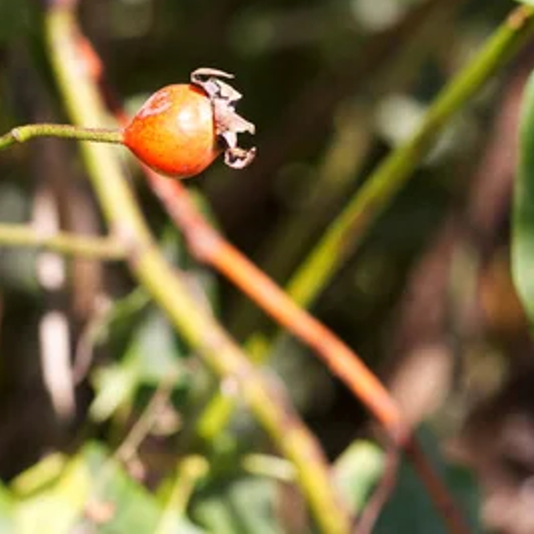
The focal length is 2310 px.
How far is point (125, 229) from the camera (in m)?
0.306
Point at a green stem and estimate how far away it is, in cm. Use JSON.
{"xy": [386, 187], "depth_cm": 30.3}
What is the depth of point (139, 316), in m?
0.336
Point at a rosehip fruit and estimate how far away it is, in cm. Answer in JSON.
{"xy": [189, 127], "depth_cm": 22.9}
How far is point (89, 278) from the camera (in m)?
0.374
